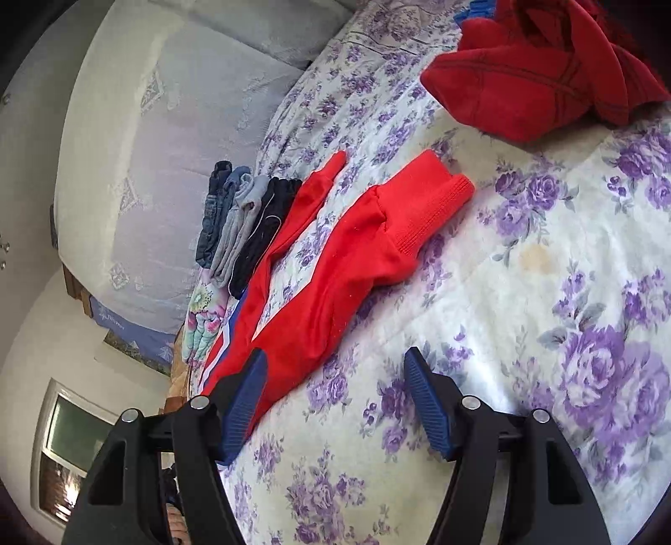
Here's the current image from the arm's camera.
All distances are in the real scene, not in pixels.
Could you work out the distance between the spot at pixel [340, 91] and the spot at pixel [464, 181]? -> 21 inches
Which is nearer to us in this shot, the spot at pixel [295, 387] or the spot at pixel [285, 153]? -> the spot at pixel [295, 387]
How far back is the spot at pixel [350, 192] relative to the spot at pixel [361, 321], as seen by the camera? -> 5 inches
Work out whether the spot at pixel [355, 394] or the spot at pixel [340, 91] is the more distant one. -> the spot at pixel [340, 91]
